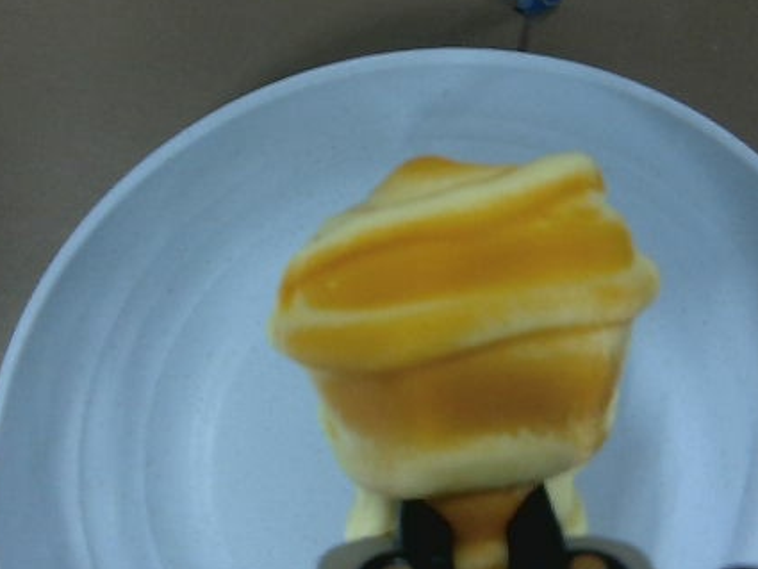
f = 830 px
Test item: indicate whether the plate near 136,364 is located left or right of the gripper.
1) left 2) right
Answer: 1
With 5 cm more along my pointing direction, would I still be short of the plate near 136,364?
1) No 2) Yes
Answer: 1
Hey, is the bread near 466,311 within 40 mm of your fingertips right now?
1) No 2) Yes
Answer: 1
